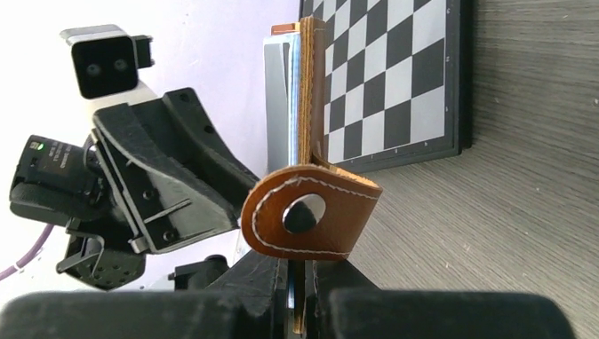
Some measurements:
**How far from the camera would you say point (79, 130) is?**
About 65.7 cm

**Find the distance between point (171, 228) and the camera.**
About 24.5 cm

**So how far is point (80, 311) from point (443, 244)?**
About 27.7 cm

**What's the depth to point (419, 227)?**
About 30.2 cm

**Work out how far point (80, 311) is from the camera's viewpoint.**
About 3.3 cm

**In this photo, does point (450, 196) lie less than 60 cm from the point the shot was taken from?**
Yes

